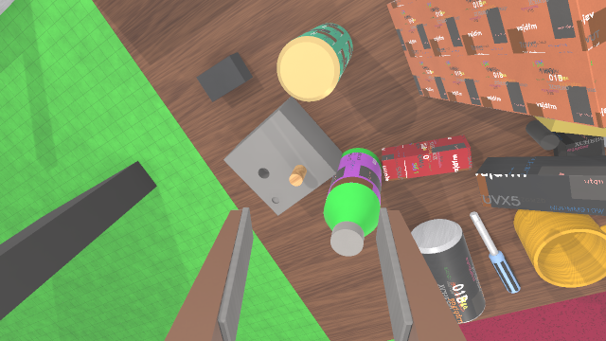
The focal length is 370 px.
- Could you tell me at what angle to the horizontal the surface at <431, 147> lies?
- 90 deg
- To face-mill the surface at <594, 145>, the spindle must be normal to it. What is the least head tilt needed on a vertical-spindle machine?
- 0 deg
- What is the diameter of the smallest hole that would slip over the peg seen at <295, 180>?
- 15 mm
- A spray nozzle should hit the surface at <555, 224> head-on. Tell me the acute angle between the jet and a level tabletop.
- 0 deg
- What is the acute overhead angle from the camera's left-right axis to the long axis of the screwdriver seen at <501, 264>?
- 57 deg
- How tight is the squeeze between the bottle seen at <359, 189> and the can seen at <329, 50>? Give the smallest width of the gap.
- 98 mm
